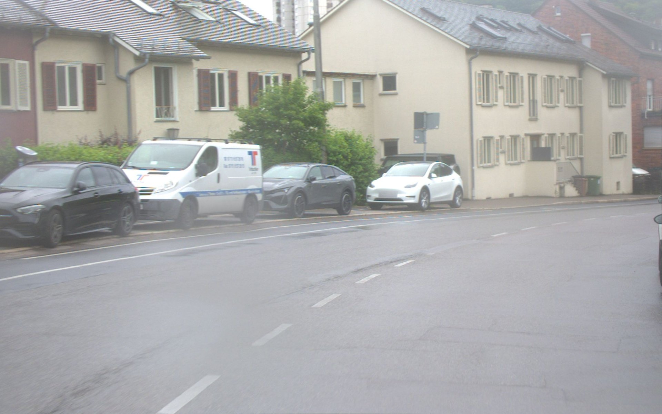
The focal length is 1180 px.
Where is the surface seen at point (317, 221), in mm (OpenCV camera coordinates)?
(-313, 494, 31140)

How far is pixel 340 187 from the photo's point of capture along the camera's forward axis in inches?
1297

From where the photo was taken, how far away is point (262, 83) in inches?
1742

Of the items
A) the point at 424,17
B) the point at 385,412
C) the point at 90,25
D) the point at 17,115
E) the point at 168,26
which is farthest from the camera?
the point at 424,17

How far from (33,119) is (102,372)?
2692 centimetres

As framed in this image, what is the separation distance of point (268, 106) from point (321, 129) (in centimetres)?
222

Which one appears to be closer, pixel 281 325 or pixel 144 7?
pixel 281 325

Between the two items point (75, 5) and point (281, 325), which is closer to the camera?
point (281, 325)

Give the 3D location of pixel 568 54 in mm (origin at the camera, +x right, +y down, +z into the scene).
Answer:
(11733, -7208, 57786)

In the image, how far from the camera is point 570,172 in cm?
5905

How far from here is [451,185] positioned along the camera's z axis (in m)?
39.7

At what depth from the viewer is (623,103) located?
61.8 metres

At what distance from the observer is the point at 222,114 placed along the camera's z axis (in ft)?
139

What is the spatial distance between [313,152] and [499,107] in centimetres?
1533

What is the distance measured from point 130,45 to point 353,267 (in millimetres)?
20770

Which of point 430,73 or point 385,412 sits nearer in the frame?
point 385,412

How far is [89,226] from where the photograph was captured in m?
21.3

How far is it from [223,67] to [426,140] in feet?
25.7

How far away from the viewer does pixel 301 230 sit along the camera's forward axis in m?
27.3

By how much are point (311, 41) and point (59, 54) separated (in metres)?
20.0

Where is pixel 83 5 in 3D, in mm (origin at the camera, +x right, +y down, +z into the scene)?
(-7870, -6286, 37943)

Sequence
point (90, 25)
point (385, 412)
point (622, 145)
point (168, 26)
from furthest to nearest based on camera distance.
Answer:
point (622, 145) > point (168, 26) > point (90, 25) > point (385, 412)

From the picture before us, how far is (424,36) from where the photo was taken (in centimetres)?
5096
